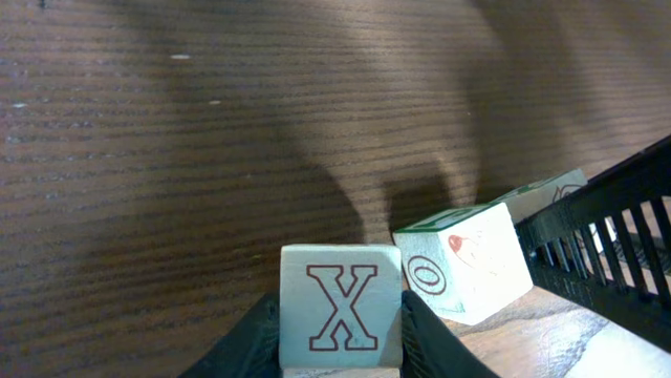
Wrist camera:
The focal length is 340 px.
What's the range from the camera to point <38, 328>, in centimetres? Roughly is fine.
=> 9 cm or so.
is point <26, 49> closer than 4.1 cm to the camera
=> no
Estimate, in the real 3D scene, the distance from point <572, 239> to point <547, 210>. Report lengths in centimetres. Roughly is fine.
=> Around 1 cm.
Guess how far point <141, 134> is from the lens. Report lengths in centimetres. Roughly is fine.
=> Roughly 10 cm.
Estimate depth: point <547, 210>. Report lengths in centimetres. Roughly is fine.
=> The camera is 11 cm from point <547, 210>.
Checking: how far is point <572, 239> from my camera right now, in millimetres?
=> The camera is 105 mm from point <572, 239>.
